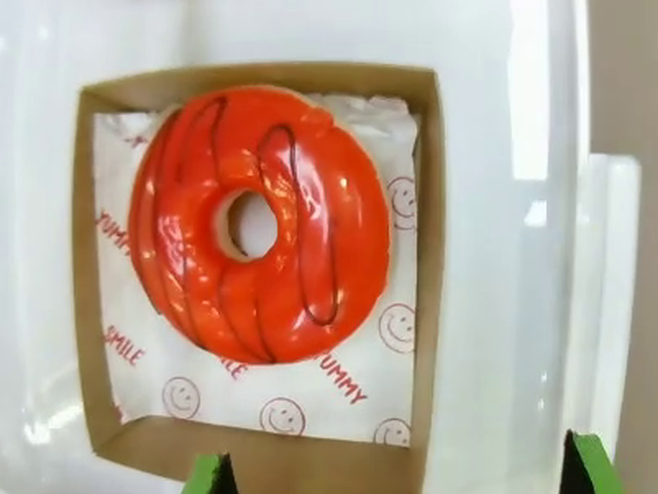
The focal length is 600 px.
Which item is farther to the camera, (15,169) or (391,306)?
(15,169)

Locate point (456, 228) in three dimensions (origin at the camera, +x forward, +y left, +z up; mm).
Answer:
(200, -44, 6)

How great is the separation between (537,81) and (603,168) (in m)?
0.04

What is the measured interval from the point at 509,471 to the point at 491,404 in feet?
0.09

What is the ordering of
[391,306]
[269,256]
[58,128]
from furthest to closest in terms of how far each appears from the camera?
1. [58,128]
2. [391,306]
3. [269,256]

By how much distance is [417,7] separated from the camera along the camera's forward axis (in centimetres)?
19.8

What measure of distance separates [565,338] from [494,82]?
8.9 centimetres

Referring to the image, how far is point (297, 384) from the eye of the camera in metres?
0.23

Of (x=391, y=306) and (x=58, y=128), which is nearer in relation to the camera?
(x=391, y=306)

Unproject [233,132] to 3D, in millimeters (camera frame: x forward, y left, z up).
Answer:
(183, 30, 36)

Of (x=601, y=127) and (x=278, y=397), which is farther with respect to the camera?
(x=278, y=397)

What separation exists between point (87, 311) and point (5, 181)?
3.56 inches

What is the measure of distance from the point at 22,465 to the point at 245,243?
183 mm

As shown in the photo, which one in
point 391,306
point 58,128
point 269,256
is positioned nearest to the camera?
point 269,256

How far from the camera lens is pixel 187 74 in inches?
7.74

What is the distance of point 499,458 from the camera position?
0.20 meters

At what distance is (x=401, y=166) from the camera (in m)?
0.20

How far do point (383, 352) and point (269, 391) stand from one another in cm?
4.9

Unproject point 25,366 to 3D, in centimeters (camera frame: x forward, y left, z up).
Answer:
(26.3, 15.0, -5.7)

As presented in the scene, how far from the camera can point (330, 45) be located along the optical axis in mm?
208

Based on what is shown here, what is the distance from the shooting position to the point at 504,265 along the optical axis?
197mm

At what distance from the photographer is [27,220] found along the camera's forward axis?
0.831 feet

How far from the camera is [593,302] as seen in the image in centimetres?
17.1
